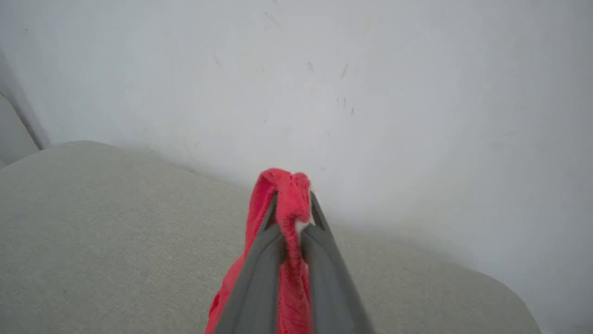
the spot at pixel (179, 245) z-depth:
35.9 cm
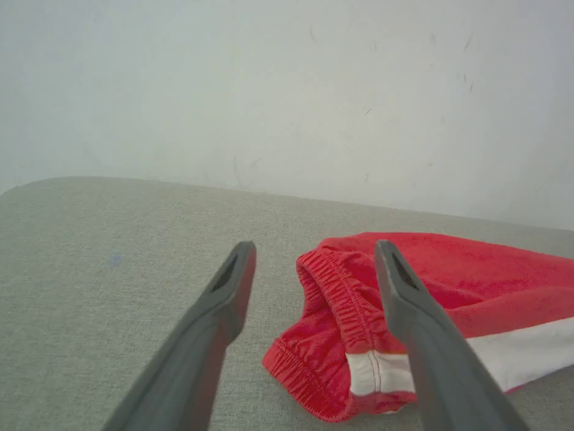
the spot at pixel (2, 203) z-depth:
40.8 cm
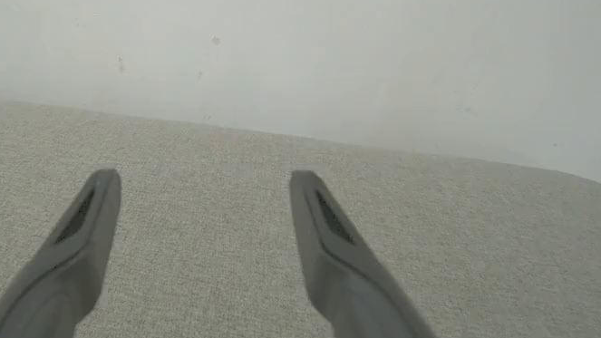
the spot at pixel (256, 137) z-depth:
44.0 cm
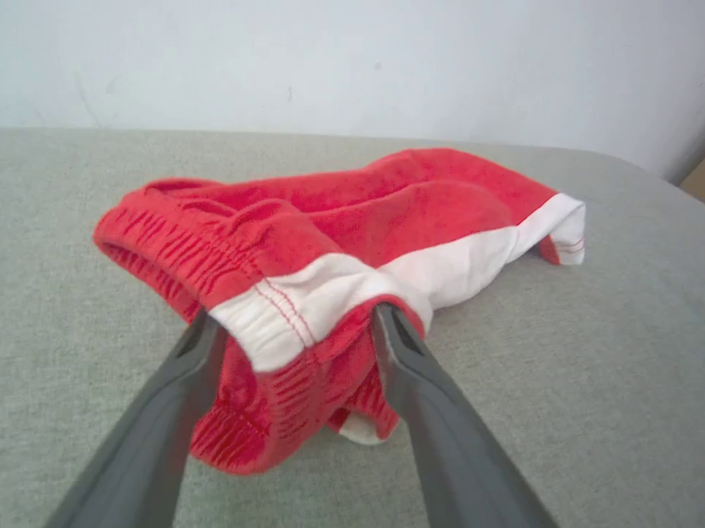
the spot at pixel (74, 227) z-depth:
19.7 cm
